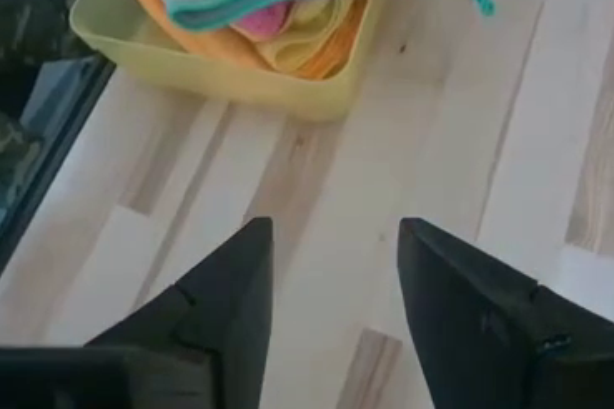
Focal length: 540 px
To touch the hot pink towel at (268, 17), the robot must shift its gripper 2.2 cm left, 1.4 cm up and 23.4 cm forward.
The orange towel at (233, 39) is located 25.5 cm from the end effector's fingertips.
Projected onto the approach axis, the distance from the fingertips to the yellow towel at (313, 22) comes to 24.0 cm.
